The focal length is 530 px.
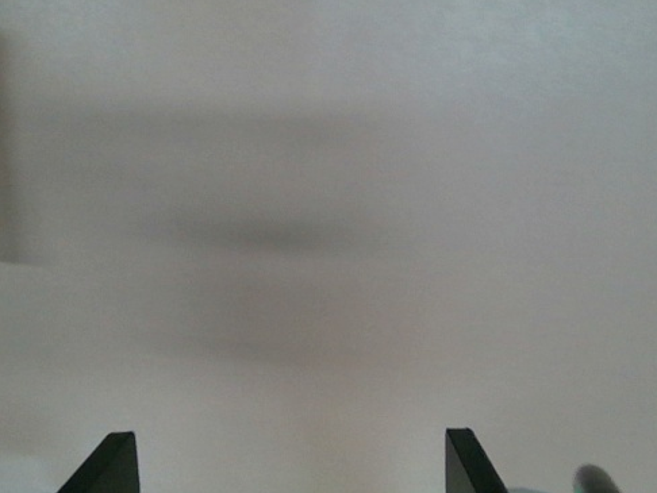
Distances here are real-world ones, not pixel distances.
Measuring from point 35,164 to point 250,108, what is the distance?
0.249 meters

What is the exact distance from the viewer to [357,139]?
505mm

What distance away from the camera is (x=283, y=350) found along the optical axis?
1.953 feet

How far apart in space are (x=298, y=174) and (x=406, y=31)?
16.7cm

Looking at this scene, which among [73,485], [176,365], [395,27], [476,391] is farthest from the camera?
[176,365]

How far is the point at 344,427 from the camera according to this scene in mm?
619

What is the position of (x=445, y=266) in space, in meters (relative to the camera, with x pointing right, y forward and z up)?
(0.119, 0.536, -0.021)

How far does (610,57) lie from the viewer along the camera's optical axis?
1.481 feet

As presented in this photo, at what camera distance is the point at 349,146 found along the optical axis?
508mm

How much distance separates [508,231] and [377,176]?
14.0 centimetres

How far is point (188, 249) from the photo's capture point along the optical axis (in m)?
0.569

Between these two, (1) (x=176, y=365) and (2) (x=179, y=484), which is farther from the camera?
(2) (x=179, y=484)

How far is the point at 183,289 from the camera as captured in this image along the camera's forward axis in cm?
58.6

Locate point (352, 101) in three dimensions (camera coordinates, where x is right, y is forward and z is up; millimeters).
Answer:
(22, 494, 136)

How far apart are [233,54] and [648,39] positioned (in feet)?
1.202

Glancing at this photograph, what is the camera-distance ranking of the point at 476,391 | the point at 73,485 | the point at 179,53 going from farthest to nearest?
the point at 476,391 > the point at 179,53 > the point at 73,485

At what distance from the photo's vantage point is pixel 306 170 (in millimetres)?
522

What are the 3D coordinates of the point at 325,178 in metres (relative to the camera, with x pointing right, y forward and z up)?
(-0.003, 0.522, 0.067)

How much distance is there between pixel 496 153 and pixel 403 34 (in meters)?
0.139

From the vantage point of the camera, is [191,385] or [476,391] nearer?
[476,391]

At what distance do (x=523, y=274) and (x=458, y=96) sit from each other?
0.190 meters

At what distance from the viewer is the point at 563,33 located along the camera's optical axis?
0.450m

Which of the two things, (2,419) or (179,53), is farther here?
(2,419)
